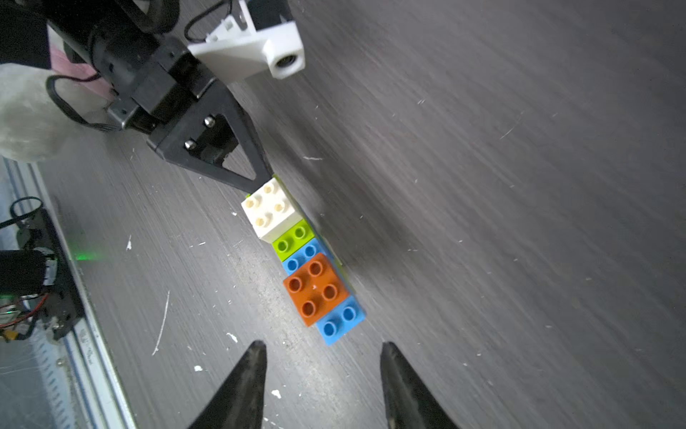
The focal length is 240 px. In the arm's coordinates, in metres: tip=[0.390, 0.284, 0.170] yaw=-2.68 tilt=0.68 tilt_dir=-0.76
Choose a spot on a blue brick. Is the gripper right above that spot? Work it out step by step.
Blue brick: pixel (344, 317)
Where the gripper would land: (380, 298)
Gap right in the image ≈ -0.016 m
Gap up in the image ≈ 0.000 m
Image right, in the arm's axes = (cos(yaw), sin(yaw)) = (cos(-2.68), sin(-2.68)) = (-0.895, -0.445)
Image up, in the arm's axes = (-sin(yaw), cos(yaw)) = (0.445, -0.895)
Move = gap right × image right + gap up × image up = -0.016 × (-0.895, -0.445) + 0.000 × (0.445, -0.895) = (0.014, 0.007) m
Target = tip + move = (0.390, 0.284) + (0.014, 0.007) = (0.404, 0.291) m
Distance to move = √(0.014² + 0.007²) = 0.016 m
Lined up (within 0.02 m)? 0.016 < 0.02, so yes
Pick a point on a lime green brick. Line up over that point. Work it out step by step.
Lime green brick: pixel (301, 233)
Where the gripper would land: (380, 298)
Gap right in the image ≈ -0.049 m
Gap up in the image ≈ 0.052 m
Image right, in the arm's axes = (cos(yaw), sin(yaw)) = (cos(-2.68), sin(-2.68)) = (-0.895, -0.445)
Image up, in the arm's axes = (-sin(yaw), cos(yaw)) = (0.445, -0.895)
Move = gap right × image right + gap up × image up = -0.049 × (-0.895, -0.445) + 0.052 × (0.445, -0.895) = (0.067, -0.025) m
Target = tip + move = (0.390, 0.284) + (0.067, -0.025) = (0.457, 0.259) m
Distance to move = √(0.067² + (-0.025)²) = 0.072 m
Lined up before the move (within 0.02 m)? 0.072 ≥ 0.02, so no
